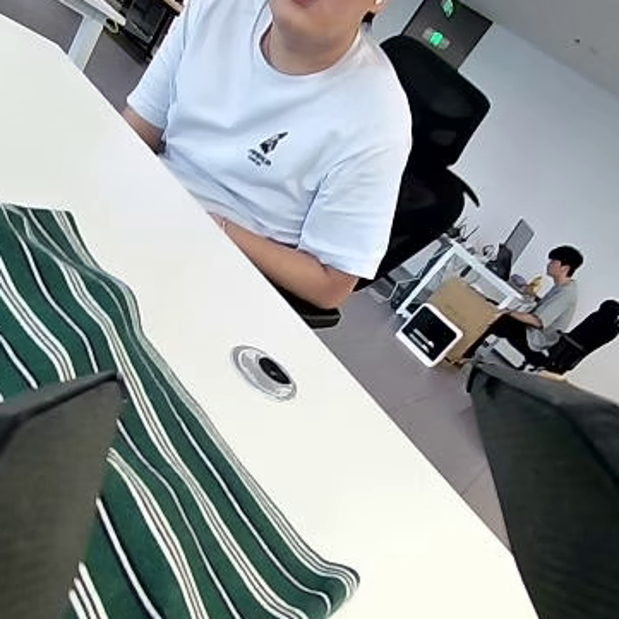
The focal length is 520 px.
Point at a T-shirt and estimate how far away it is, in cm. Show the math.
Location: (294, 155)
Edge pixels: (158, 52), (398, 184)
Size in pixels = √((398 − 158)² + (184 − 52)²) = 274 px
Actual size ≈ 46.9 cm
Depth = focal length × actual size ÷ size in pixels = 520 × 46.9 ÷ 274 = 89.0 cm
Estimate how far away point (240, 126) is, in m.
0.847
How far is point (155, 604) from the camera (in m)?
0.191
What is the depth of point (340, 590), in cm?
26.0
